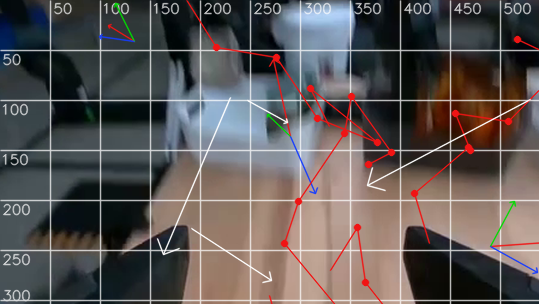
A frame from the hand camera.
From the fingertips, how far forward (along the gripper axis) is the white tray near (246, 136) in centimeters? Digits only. 41.1
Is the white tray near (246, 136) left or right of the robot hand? left
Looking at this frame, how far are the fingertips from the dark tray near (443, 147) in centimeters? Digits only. 43.6
